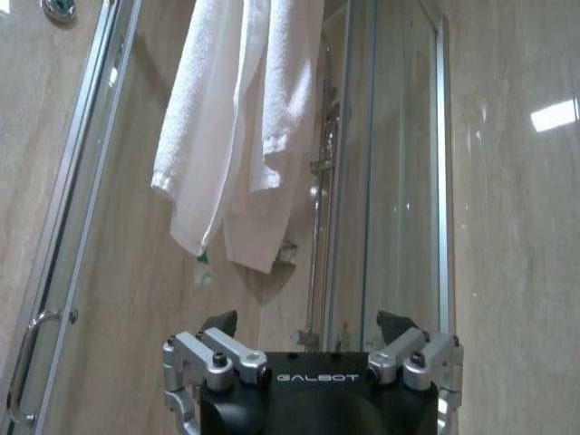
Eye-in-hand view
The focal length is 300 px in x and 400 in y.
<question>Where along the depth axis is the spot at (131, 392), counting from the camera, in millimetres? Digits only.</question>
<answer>1021</answer>
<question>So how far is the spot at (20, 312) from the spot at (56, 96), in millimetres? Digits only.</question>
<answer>516</answer>
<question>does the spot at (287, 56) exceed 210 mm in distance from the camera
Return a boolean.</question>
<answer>True</answer>
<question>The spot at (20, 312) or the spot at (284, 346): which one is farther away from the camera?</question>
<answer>spot at (284, 346)</answer>
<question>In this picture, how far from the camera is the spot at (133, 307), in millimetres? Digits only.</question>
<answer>1052</answer>
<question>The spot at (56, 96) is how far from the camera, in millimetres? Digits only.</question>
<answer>965</answer>
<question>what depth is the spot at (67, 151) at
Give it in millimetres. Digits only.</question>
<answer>957</answer>
